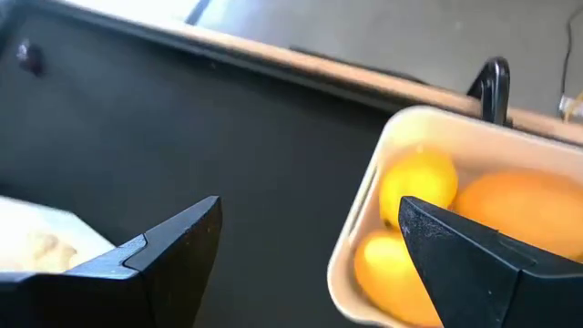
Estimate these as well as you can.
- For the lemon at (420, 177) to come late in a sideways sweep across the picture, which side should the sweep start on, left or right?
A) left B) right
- A
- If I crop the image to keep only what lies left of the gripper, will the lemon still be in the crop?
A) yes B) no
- B
